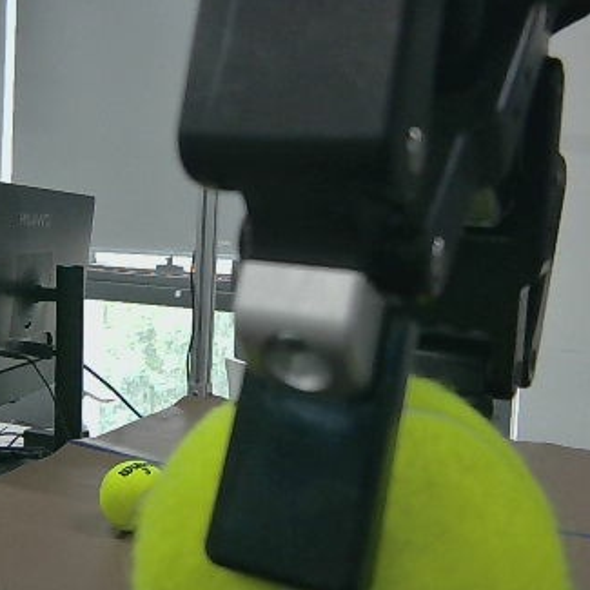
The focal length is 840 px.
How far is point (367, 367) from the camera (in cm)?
10.7
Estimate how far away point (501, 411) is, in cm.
26.6
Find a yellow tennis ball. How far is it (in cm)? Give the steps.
Position in the image: (129, 480)
Opposite edges: (110, 522), (139, 459)
Apparent span = √((139 - 110)² + (522 - 459)²) = 69 px
Actual span ≈ 6.4 cm
Distance from the camera = focal length · actual span / apparent span = 840 · 6.4 / 69 = 77.9 cm
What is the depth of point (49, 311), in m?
1.30
